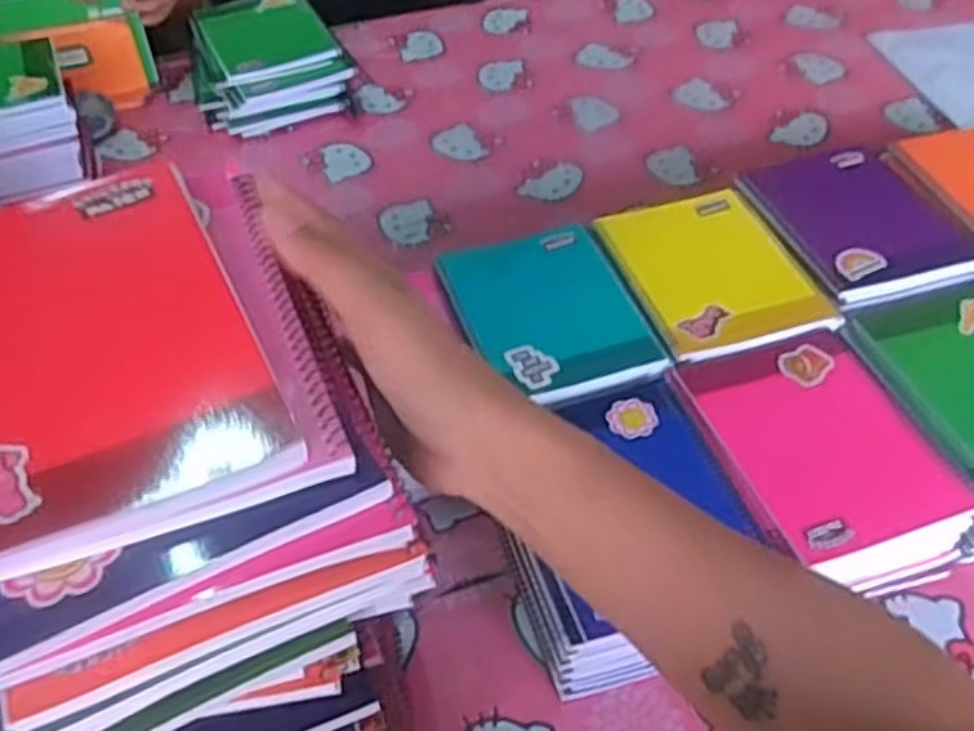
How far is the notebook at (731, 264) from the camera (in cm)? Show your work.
Edge pixels: (593, 223), (840, 321)
True size ≈ 24.3 cm
Apparent size = √((840 − 593)² + (321 − 223)²) = 266 px
Focal length ≈ 940 px
Depth = focal length × true size / apparent size = 940 × 24.3 / 266 = 85.9 cm
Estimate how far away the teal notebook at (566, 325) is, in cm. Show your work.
Edge pixels: (435, 259), (670, 365)
True size ≈ 22.9 cm
Apparent size = √((670 − 435)² + (365 − 259)²) = 258 px
Depth = focal length × true size / apparent size = 940 × 22.9 / 258 = 83.4 cm
